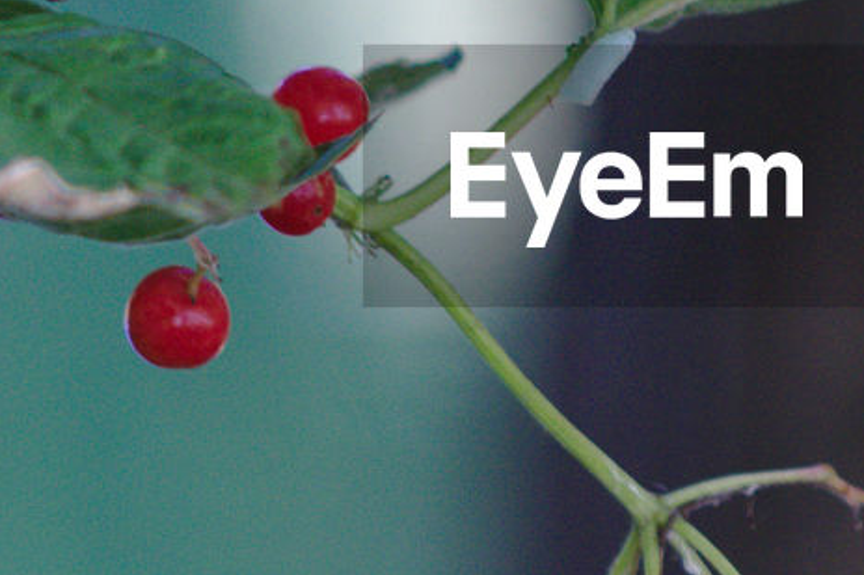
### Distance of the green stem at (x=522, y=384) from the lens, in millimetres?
217 millimetres or so.

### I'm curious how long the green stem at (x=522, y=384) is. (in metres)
Probably 0.033 metres.

